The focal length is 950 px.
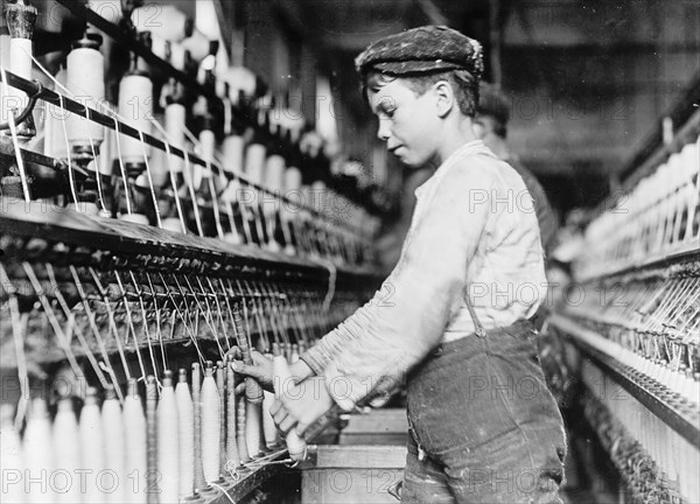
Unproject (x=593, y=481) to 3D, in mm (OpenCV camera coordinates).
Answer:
(1293, 1218, 5074)

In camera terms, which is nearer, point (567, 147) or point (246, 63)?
point (246, 63)

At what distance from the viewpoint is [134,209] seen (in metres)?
2.94

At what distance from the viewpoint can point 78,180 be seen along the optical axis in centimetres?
250

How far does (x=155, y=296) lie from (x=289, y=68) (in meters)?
4.29

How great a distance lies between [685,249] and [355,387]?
6.05ft

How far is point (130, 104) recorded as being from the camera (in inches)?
119

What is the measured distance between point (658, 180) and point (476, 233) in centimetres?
379

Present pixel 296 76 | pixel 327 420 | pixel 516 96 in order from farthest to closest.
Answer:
pixel 516 96 → pixel 296 76 → pixel 327 420

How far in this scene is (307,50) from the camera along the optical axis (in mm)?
6797

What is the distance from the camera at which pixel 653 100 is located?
27.1 ft

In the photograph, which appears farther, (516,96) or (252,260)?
(516,96)

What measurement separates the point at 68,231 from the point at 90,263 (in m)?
0.20

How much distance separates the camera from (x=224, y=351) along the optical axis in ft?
8.52

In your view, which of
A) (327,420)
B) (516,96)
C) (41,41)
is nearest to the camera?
(327,420)

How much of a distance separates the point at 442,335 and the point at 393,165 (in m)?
8.80

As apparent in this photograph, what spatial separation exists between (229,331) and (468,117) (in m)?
1.18

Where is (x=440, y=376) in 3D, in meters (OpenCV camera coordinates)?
(0.18, 0.24, 1.87)

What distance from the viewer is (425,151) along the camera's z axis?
6.37 feet

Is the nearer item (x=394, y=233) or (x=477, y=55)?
(x=477, y=55)

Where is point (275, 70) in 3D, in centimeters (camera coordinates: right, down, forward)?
(-46, -113, 597)

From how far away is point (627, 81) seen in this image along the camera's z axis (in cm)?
777

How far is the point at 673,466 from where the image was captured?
118 inches
